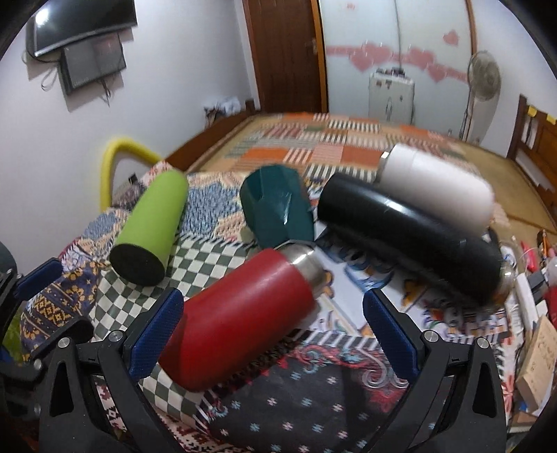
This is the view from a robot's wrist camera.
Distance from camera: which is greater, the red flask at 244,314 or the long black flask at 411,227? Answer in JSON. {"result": "long black flask"}
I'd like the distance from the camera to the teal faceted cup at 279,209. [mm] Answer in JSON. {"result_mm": 177}
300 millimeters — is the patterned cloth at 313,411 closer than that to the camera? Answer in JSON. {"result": true}
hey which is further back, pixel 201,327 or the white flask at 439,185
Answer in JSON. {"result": "white flask at 439,185"}
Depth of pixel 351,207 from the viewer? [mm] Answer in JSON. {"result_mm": 178}
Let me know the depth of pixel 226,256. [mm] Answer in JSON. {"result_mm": 227}
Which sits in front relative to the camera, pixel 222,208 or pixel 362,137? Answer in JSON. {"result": "pixel 222,208"}
